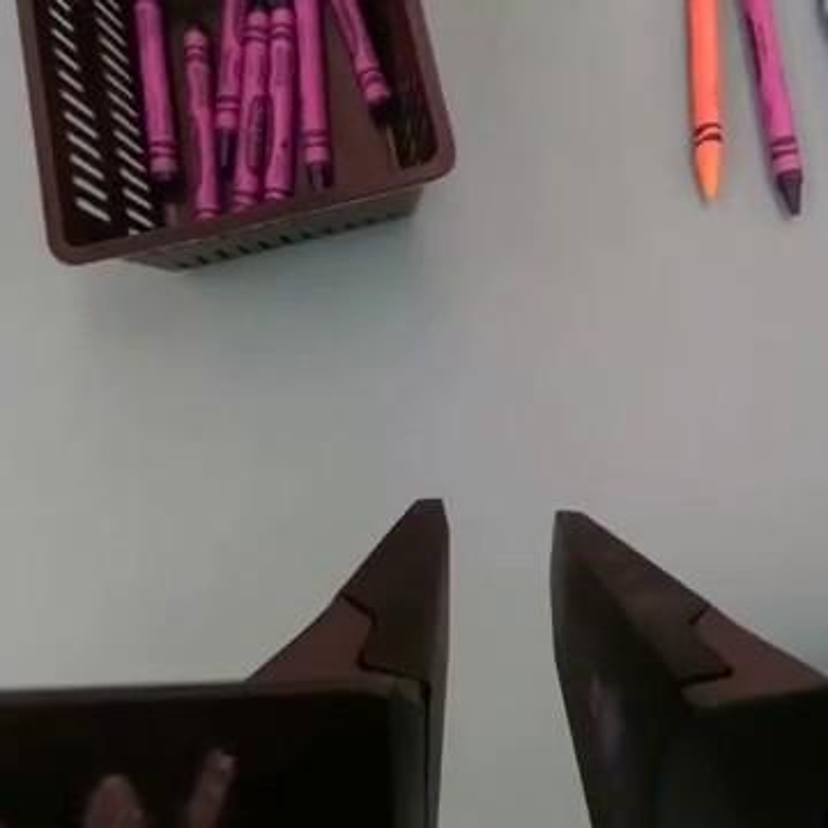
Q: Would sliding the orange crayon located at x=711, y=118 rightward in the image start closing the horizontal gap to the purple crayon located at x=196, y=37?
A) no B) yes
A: A) no
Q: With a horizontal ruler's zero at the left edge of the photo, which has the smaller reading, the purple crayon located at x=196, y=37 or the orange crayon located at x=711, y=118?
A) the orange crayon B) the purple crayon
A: B) the purple crayon
